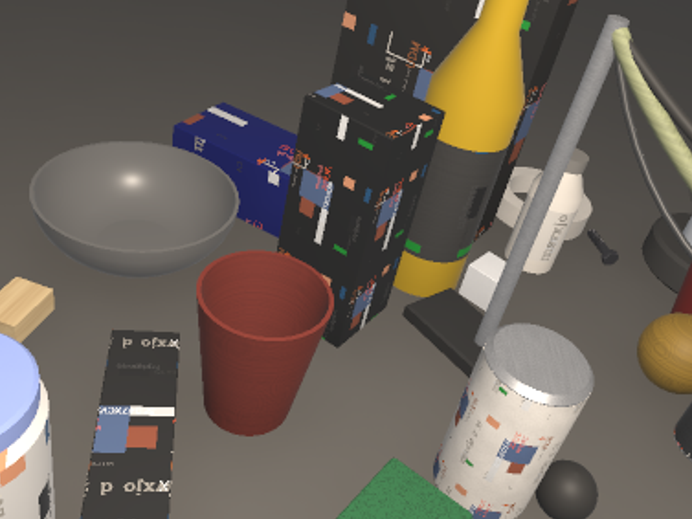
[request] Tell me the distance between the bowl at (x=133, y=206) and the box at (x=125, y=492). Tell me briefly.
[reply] About 318 mm.
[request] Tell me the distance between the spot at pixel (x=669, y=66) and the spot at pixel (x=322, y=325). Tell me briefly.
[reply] About 1172 mm.
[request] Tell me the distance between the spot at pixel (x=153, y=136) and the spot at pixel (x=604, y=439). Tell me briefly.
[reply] About 533 mm.
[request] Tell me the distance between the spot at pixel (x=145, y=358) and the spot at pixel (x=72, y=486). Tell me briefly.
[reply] About 89 mm.
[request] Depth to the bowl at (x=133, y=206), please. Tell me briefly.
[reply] Maybe 656 mm.
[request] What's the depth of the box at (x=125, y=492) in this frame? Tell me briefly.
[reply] I'd estimate 401 mm.
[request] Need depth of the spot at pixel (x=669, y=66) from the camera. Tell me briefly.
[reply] It's 1349 mm away.
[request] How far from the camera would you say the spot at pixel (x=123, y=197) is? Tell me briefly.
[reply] I'd estimate 655 mm.
